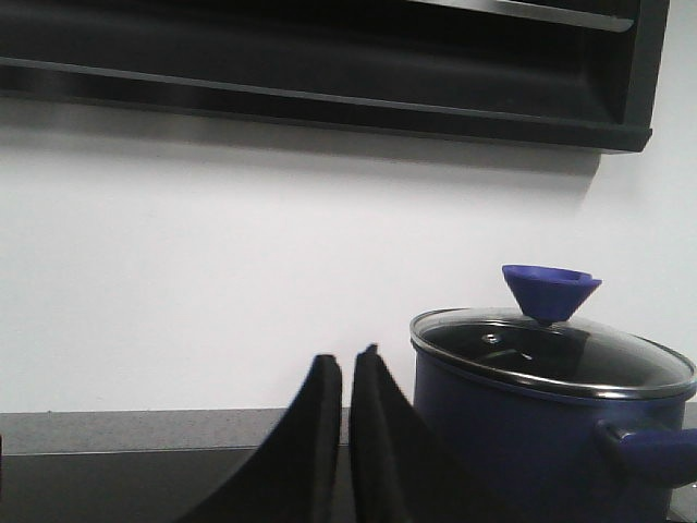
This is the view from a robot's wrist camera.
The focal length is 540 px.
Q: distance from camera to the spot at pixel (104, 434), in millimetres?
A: roughly 510 mm
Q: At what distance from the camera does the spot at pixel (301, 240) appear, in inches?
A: roughly 22.6 in
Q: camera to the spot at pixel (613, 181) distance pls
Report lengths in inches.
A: roughly 25.1 in
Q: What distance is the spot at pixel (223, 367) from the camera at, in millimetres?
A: roughly 572 mm
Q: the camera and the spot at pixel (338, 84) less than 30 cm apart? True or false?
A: false
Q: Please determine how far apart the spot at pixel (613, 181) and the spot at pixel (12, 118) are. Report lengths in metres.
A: roughly 0.643 m
